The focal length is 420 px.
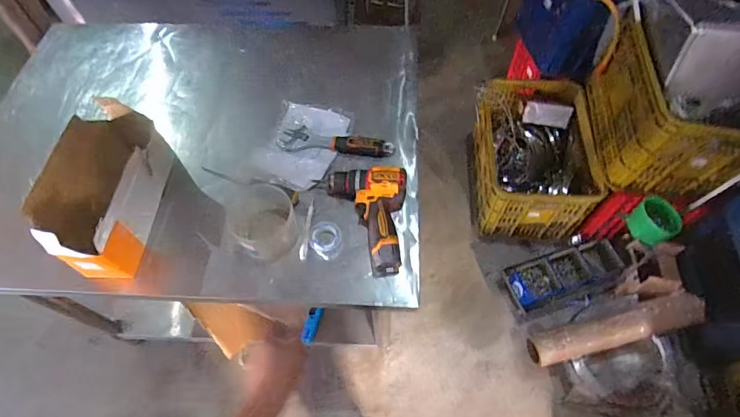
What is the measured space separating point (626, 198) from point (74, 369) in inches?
76.50

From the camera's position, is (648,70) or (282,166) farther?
(648,70)

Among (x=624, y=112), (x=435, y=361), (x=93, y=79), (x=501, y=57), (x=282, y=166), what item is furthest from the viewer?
(x=501, y=57)

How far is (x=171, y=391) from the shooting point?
4.520 ft

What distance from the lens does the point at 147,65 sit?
1.090m

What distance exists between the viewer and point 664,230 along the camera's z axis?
1.204 metres

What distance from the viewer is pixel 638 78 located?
120.8cm

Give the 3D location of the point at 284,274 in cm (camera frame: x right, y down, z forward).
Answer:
(-16.2, 12.5, 80.8)

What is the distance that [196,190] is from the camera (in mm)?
876

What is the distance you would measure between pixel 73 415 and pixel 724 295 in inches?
82.06

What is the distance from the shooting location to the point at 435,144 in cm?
172.3

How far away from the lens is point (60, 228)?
0.735m

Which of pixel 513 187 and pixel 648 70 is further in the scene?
pixel 513 187

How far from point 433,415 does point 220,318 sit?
2.370 feet

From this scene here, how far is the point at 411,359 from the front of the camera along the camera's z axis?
1396 mm

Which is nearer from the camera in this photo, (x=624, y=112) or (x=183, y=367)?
(x=624, y=112)

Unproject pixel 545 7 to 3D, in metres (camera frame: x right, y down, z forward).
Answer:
(0.626, -0.716, 1.508)

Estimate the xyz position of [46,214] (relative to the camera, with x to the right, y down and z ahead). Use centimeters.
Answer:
(-54.4, 1.0, 71.2)

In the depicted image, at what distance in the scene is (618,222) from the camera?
1.461m

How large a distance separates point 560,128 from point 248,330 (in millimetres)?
1278

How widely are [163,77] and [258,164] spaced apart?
0.399m

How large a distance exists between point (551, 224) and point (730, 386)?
0.628m

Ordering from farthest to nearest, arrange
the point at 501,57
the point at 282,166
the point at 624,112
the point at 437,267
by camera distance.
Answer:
the point at 501,57, the point at 437,267, the point at 624,112, the point at 282,166
